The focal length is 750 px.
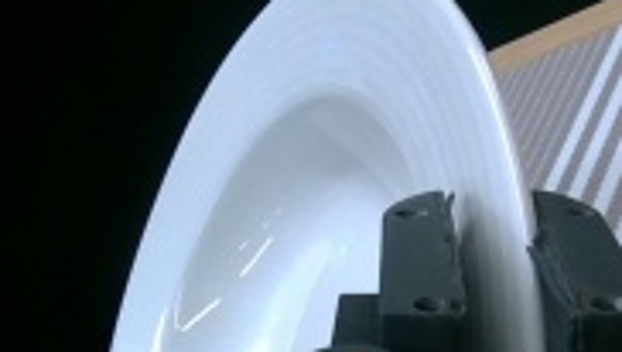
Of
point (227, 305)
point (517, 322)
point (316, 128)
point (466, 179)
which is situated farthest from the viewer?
point (227, 305)

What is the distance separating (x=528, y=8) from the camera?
140.5cm

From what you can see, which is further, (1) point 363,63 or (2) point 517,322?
(1) point 363,63

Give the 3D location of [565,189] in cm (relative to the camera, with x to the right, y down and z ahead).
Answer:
(13.7, 0.7, 38.6)

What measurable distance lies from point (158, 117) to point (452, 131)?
107.2 cm

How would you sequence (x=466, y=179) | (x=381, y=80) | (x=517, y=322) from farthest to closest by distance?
(x=381, y=80), (x=466, y=179), (x=517, y=322)

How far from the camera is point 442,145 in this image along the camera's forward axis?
0.13 metres

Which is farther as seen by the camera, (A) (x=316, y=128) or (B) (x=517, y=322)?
(A) (x=316, y=128)

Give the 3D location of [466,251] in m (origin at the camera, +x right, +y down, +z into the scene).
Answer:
(0.022, 0.011, 0.102)

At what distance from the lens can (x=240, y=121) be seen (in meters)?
0.22

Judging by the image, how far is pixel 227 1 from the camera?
1185mm

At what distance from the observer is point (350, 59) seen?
0.580 ft

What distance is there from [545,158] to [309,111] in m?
0.27

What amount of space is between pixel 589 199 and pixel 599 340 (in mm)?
314

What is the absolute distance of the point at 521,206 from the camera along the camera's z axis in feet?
0.29

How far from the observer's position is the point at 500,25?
4.575ft

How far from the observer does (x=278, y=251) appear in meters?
0.22

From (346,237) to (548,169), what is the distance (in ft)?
0.83

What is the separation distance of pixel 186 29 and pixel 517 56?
0.70 metres

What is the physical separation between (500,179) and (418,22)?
6.0 centimetres

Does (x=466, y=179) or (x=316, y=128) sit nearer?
(x=466, y=179)

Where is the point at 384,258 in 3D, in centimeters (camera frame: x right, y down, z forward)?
(0.9, 1.0, 8.6)

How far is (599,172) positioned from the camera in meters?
0.37
